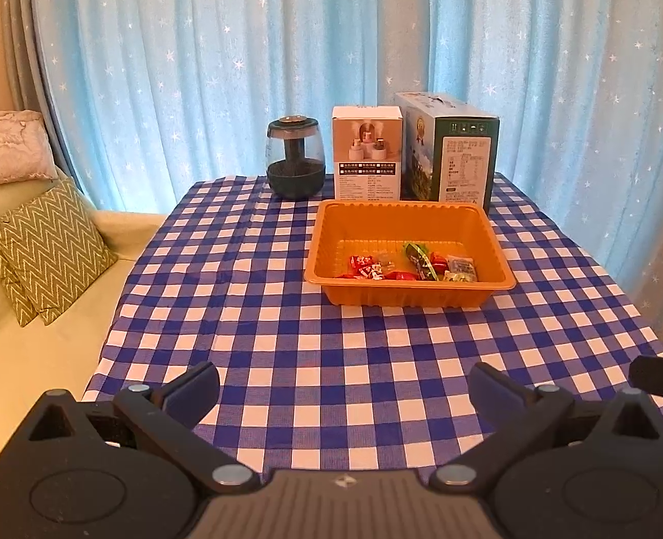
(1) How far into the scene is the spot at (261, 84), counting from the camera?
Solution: It's about 94.7 cm away.
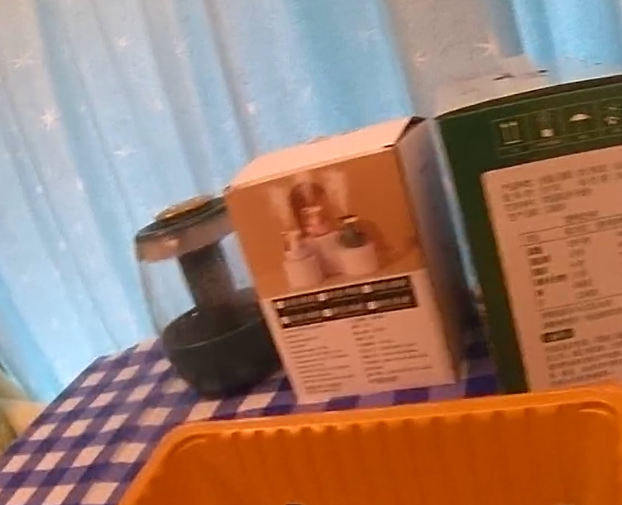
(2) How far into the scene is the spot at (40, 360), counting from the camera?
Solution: It's about 132.2 cm away.
